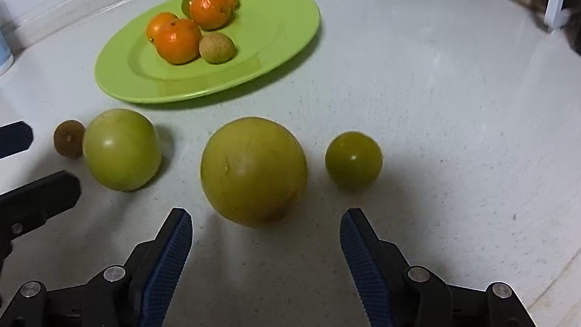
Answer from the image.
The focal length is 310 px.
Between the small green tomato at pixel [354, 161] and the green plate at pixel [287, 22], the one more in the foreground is the small green tomato.
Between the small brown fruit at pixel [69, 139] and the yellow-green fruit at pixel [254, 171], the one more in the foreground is the yellow-green fruit.
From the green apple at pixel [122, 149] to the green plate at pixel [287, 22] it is 18.8 centimeters.
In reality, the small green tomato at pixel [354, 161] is 2.9 centimeters wide.
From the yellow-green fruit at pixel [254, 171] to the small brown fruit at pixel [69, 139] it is 15.6 centimeters.
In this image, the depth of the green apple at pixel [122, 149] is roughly 15.2 centimeters.
